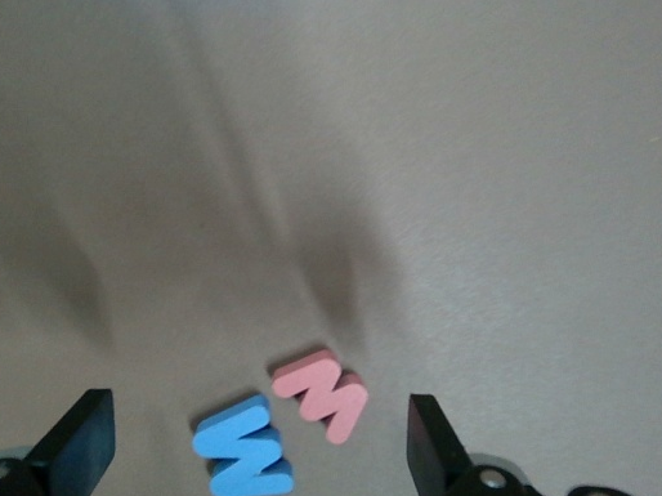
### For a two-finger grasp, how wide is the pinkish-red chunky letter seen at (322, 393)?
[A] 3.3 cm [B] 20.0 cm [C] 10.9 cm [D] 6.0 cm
[A]

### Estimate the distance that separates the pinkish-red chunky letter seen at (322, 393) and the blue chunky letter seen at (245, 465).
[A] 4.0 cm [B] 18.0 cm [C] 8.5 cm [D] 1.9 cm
[A]

